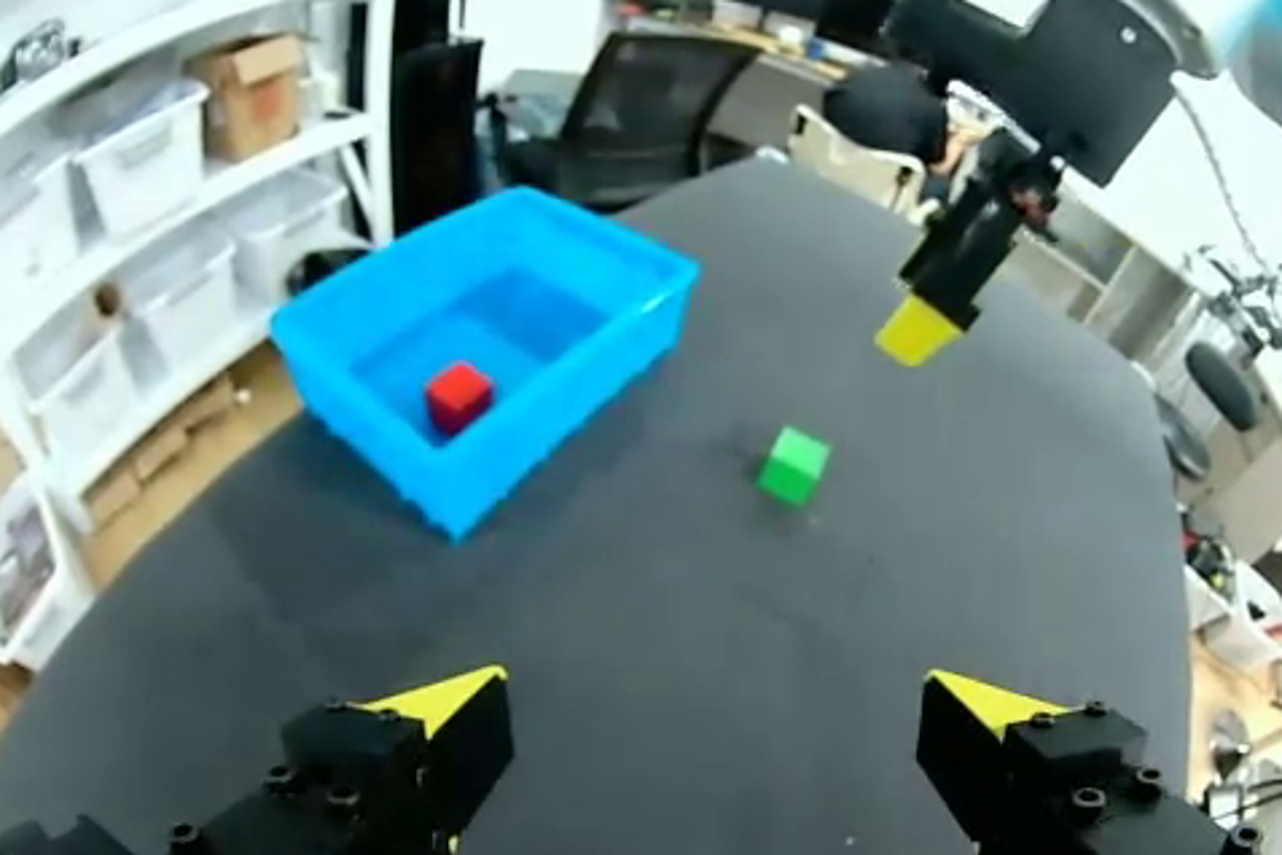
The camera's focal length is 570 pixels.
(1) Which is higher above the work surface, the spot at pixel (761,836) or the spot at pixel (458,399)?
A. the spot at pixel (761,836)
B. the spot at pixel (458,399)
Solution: B.
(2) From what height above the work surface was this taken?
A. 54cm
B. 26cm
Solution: B.
